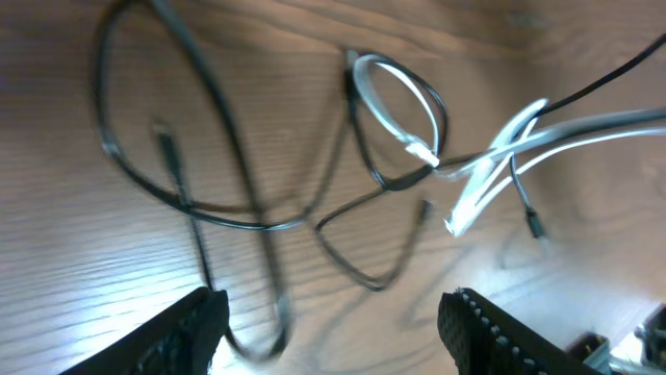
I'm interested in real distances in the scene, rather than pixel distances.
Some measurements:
Prompt: If I drew a straight line from the point at [239, 166] to the point at [285, 24], how long would it be? A rough figure will do.
Response: 10 centimetres.

Prompt: Quick one: the point at [426, 233] or the point at [239, 166], which is farther out from the camera?
Response: The point at [426, 233].

Prompt: What is the distance between the camera and the point at [79, 121]? A rough figure will do.
Response: 17 centimetres.

